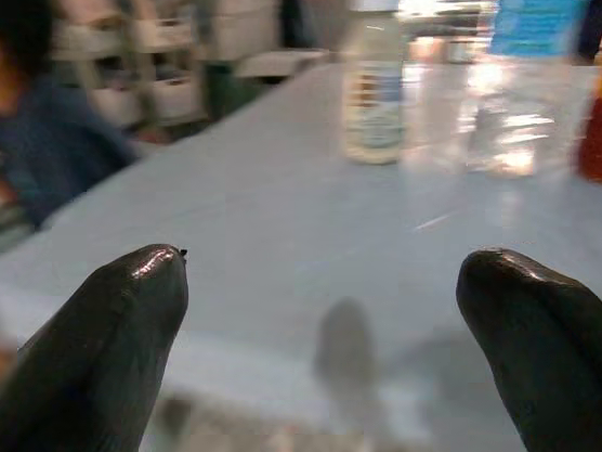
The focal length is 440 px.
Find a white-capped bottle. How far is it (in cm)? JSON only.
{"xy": [375, 48], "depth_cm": 32.8}
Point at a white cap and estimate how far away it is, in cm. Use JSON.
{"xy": [387, 0], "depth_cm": 31.7}
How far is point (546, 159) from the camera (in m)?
0.38
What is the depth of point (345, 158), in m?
0.40
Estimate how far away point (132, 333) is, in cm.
7.0
